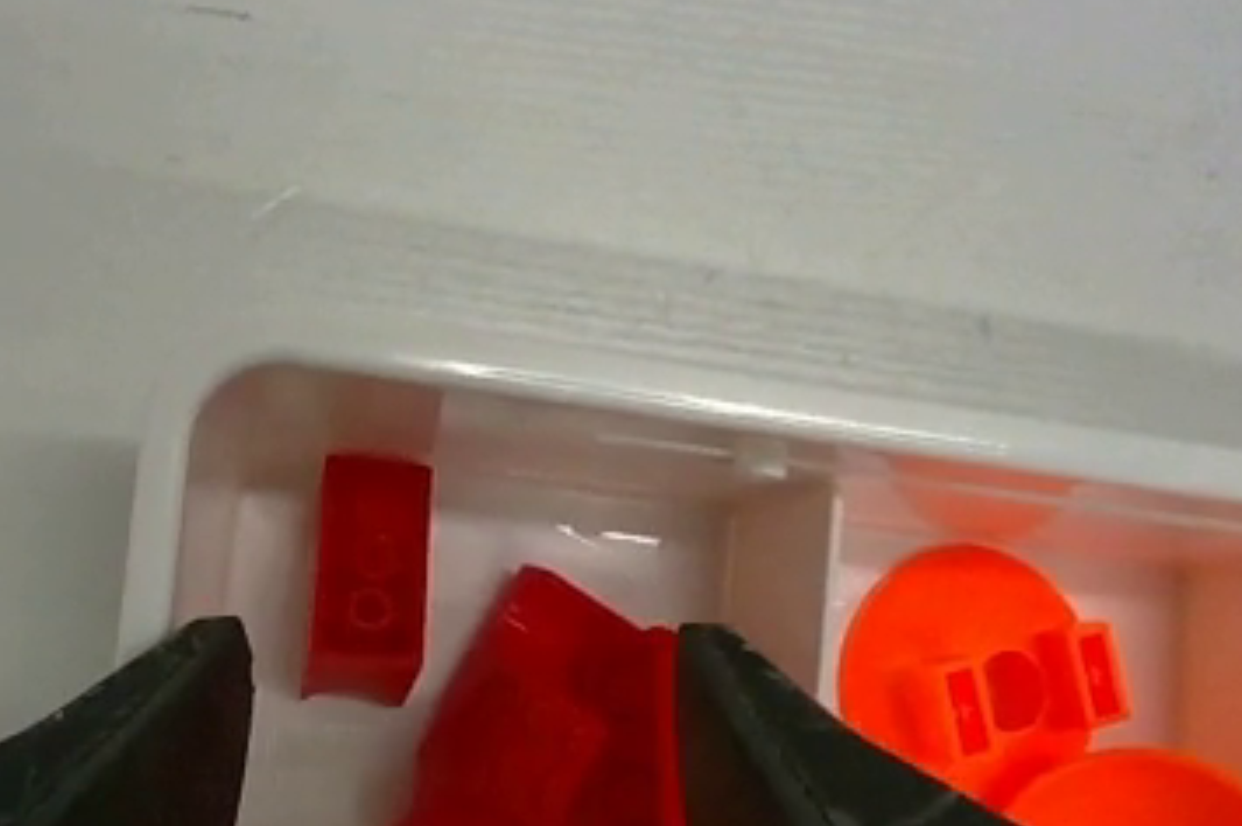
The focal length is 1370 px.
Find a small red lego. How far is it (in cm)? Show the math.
Position in the image: (372, 551)
Edges: (316, 573), (427, 584)
Size in pixels = √((427 - 316)² + (584 - 573)²) = 112 px
True size ≈ 1.6 cm
Distance = focal length · true size / size in pixels = 1370 · 1.6 / 112 = 19.6 cm
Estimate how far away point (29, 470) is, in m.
0.204
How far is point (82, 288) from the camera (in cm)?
20.8
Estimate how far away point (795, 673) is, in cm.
19.0
